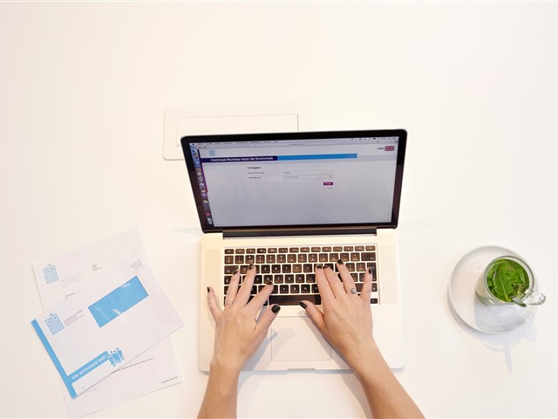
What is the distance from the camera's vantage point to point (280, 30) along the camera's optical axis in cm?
99

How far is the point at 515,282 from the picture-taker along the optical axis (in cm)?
72

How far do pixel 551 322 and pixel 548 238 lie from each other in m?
0.17

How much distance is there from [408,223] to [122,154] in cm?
68

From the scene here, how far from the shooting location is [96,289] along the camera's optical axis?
2.82 feet

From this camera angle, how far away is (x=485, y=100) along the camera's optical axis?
0.90 m

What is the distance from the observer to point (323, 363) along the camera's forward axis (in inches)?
30.4

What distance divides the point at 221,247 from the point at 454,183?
53cm

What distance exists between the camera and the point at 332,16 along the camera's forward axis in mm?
989

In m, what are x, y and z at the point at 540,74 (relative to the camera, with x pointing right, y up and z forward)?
(0.61, 0.32, 0.91)

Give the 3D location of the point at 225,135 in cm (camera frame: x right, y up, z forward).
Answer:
(-9, 12, 65)

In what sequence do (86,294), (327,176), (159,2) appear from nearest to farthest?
(327,176) < (86,294) < (159,2)

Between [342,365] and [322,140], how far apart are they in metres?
0.44

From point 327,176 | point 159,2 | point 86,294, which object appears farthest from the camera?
point 159,2

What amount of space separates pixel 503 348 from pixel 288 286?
444 millimetres

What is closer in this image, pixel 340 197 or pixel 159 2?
pixel 340 197

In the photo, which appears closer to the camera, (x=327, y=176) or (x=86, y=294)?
(x=327, y=176)

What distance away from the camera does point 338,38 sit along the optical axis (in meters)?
0.97

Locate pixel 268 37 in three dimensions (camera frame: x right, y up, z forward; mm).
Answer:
(-25, 430, 988)

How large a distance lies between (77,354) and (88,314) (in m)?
0.08

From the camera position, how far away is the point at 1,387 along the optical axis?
83 cm

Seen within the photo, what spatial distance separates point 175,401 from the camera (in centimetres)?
79

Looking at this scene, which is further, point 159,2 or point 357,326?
point 159,2
